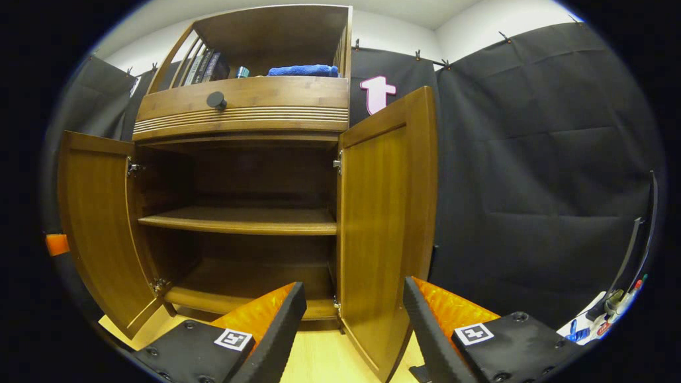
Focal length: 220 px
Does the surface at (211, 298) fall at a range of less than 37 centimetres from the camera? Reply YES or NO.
NO

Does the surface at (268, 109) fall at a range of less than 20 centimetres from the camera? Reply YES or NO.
NO

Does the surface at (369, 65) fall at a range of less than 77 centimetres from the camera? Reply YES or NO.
NO

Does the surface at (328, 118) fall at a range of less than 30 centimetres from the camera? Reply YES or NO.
NO

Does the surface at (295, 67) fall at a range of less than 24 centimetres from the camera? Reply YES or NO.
NO

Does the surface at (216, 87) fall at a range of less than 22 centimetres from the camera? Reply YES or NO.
NO

